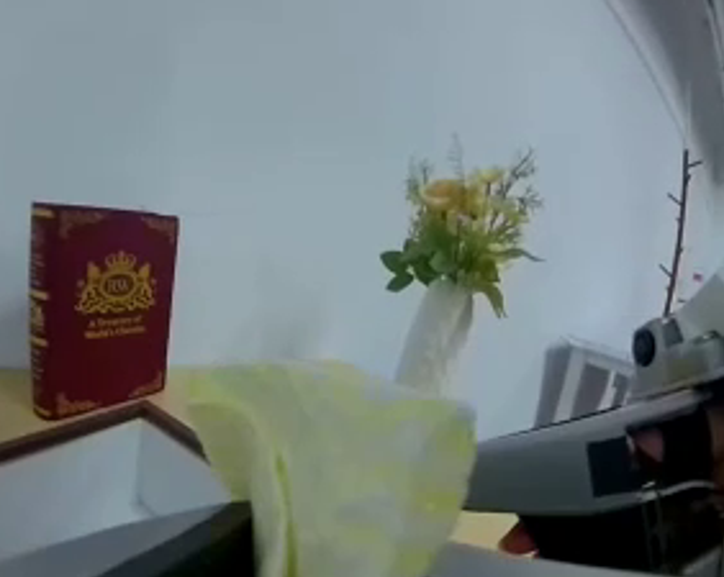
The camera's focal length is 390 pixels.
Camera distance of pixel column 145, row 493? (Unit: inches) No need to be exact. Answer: 9 inches.
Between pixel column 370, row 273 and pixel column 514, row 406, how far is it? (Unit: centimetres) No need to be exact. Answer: 84 centimetres.
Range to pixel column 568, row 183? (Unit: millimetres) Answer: 1271 millimetres.
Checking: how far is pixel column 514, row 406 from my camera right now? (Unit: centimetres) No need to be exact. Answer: 128 centimetres.
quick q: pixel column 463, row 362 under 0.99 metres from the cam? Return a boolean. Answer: True
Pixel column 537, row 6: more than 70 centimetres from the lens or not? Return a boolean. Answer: True
